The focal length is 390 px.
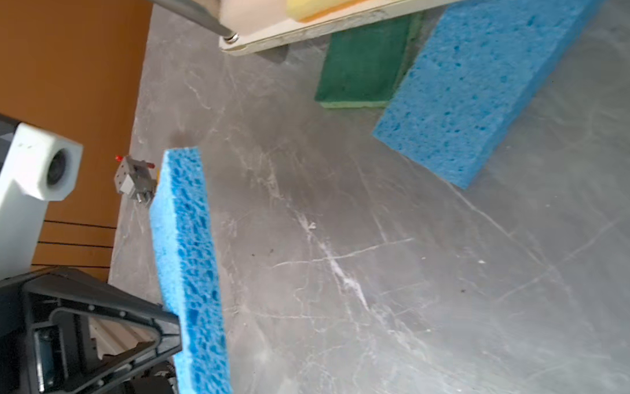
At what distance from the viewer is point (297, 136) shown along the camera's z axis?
1.298 feet

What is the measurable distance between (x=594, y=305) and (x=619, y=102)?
0.344 ft

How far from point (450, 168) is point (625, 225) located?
0.293 ft

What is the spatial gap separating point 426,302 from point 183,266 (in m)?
0.211

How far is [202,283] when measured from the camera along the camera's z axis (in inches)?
5.59

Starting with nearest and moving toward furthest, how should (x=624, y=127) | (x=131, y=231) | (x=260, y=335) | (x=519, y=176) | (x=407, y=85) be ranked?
(x=624, y=127) → (x=519, y=176) → (x=407, y=85) → (x=260, y=335) → (x=131, y=231)

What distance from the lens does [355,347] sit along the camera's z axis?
1.074 ft

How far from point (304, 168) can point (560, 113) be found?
0.610 feet

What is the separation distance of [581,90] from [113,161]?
63.7 centimetres

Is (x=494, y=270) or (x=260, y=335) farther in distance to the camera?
(x=260, y=335)

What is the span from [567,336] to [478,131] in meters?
0.123

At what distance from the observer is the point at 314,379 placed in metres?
0.344

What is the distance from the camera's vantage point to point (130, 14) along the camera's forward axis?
25.48 inches

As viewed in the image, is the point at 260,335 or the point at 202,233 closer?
the point at 202,233

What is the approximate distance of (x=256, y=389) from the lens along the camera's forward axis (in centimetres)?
37.9

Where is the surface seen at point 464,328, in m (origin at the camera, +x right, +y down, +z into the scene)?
(0.095, 0.084, 0.288)

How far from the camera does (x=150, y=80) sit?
0.589 m

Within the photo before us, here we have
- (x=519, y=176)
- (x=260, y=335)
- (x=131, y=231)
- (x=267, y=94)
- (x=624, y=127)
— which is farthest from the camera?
(x=131, y=231)

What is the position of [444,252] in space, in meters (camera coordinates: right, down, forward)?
(0.086, 0.038, 0.302)

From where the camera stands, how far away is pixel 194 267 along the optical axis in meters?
0.142

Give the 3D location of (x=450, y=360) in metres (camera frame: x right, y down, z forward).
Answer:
(0.088, 0.106, 0.289)

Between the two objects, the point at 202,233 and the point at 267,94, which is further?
the point at 267,94

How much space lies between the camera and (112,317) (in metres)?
0.171
